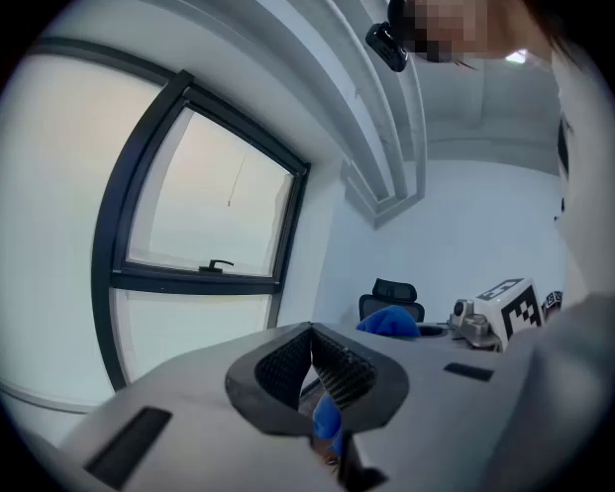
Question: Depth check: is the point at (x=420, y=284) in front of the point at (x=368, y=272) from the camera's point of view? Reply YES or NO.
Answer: YES

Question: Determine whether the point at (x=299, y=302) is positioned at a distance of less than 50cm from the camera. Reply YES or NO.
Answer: NO

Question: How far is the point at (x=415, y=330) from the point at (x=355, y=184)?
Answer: My estimate is 122.6cm.

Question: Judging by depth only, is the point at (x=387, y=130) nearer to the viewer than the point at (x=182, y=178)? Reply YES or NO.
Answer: NO

